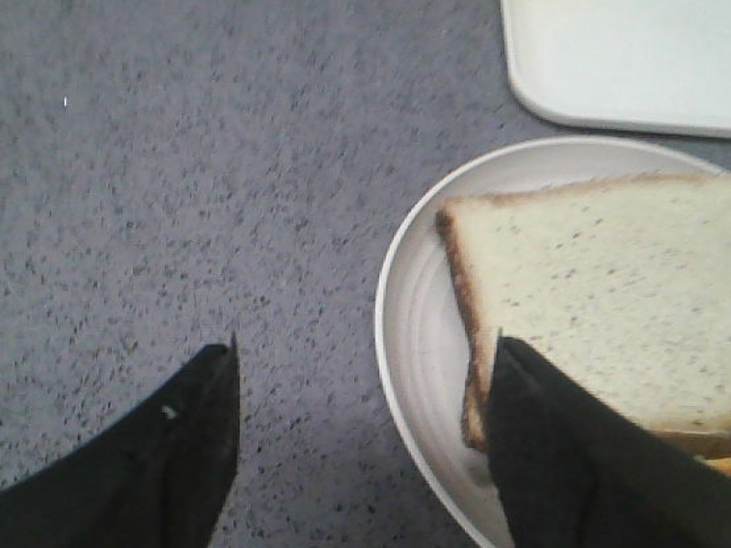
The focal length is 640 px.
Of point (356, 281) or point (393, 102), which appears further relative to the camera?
point (393, 102)

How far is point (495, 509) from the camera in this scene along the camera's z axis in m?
0.24

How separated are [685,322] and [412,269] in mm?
105

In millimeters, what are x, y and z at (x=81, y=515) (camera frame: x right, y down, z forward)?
(-29, 24, 68)

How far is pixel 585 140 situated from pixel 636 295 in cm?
9.8

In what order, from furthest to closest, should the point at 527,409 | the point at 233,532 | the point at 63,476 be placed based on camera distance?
the point at 233,532
the point at 527,409
the point at 63,476

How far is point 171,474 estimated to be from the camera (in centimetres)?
8.7

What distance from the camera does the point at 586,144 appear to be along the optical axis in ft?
0.98

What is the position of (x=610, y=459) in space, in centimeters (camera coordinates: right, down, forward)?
(2.8, 2.1, 7.7)

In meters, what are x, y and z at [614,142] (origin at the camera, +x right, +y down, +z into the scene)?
(0.115, -0.061, 0.297)

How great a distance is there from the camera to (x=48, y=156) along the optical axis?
316 millimetres

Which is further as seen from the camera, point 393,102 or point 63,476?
point 393,102

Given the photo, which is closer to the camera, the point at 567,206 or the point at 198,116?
the point at 567,206

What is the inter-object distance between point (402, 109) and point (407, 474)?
188 mm

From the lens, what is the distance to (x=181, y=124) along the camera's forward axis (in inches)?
13.01

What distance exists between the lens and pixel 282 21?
37.6 centimetres

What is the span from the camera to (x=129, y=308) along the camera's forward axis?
27.6 cm

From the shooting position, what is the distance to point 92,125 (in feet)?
1.07

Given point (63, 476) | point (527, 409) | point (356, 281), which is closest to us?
point (63, 476)

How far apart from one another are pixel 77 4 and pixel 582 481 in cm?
40.2

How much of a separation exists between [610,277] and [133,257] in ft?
0.65

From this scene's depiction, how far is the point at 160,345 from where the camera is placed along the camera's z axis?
0.27m

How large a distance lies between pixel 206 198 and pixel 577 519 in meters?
0.26
